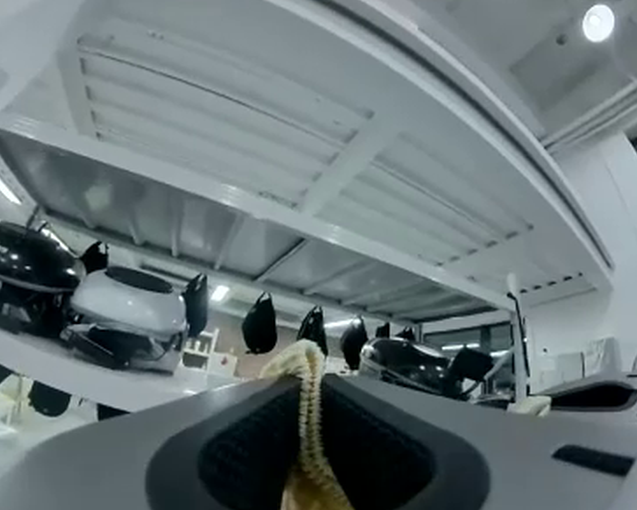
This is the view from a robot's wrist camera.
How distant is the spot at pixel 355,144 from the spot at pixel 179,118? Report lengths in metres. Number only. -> 1.21
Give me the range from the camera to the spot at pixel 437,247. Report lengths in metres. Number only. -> 2.76
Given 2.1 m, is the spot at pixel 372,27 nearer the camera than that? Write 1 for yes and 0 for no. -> 1
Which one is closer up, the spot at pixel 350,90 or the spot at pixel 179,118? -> spot at pixel 350,90
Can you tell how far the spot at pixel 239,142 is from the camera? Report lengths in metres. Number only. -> 1.74
